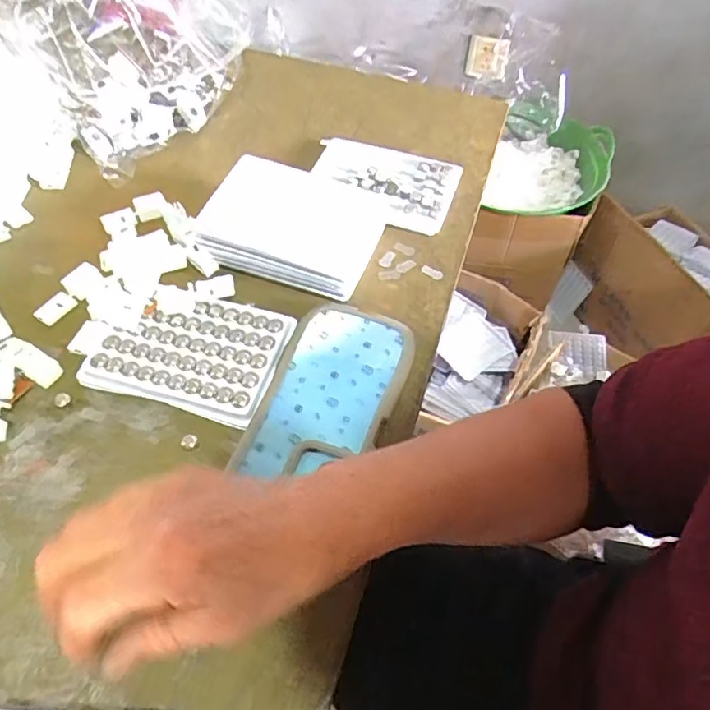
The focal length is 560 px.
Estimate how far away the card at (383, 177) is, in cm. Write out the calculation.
Edge pixels: (314, 165), (451, 204)
Actual span ~ 13.1 cm
Span in the image = sqrt((451 - 314)**2 + (204 - 165)**2) = 142 px
Depth = focal length * actual span / span in the image = 560 * 13.1 / 142 = 51.7 cm
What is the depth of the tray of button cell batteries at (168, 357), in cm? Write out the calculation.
Edge pixels: (84, 323), (273, 375)
Actual span ~ 13.9 cm
Span in the image = sqrt((273 - 84)**2 + (375 - 323)**2) = 196 px
Depth = focal length * actual span / span in the image = 560 * 13.9 / 196 = 39.7 cm
